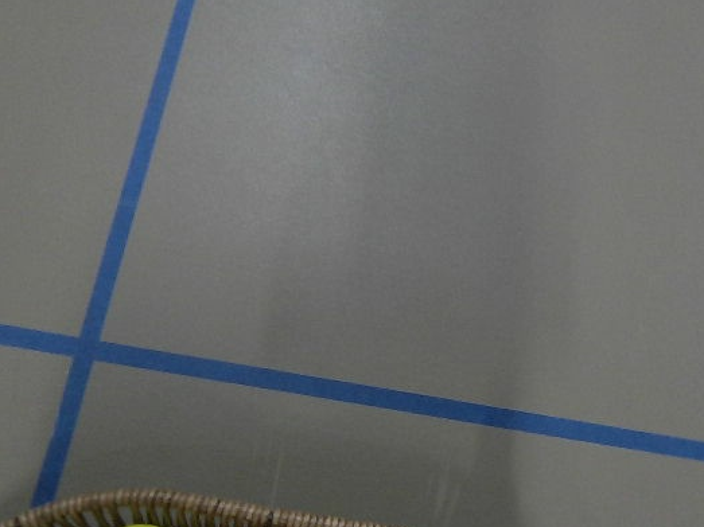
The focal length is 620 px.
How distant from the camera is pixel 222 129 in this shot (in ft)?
1.149

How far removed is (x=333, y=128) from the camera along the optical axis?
355mm

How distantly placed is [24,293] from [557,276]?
0.931 ft

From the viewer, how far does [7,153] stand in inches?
13.33

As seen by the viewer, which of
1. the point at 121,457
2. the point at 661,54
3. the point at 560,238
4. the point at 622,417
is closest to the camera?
the point at 121,457

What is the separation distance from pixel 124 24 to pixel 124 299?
0.160 metres

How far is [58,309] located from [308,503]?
0.161m

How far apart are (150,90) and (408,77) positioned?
5.81 inches

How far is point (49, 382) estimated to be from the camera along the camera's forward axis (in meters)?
0.313

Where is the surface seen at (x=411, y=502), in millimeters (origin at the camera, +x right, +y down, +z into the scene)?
(30, 120, 310)

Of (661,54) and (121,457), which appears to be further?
(661,54)

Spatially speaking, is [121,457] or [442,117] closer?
[121,457]

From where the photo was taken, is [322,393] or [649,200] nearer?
[322,393]

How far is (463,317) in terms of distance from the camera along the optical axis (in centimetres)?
33.5

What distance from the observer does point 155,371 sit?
0.317 m

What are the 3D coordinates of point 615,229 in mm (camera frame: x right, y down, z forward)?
(151, -20, 353)

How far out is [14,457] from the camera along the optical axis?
303 mm

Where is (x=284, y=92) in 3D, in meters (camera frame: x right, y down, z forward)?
(-0.038, -0.098, 0.358)

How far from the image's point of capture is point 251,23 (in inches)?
14.46

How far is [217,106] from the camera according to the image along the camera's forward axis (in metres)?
0.353

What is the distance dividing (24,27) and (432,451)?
0.325 metres

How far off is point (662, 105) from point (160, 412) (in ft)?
1.108

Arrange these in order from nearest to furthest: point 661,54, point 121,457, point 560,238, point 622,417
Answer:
point 121,457 → point 622,417 → point 560,238 → point 661,54
